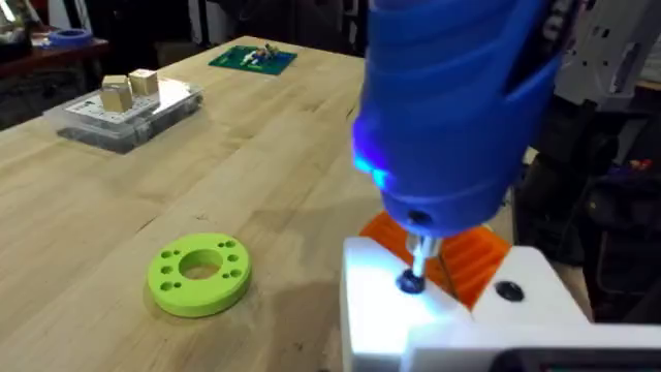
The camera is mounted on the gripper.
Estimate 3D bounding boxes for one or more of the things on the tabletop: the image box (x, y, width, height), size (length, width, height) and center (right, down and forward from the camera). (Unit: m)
lime green ring: [148, 234, 104, 83], [0.085, 0.082, 0.021], [-0.117, 0.081, 0.339] m

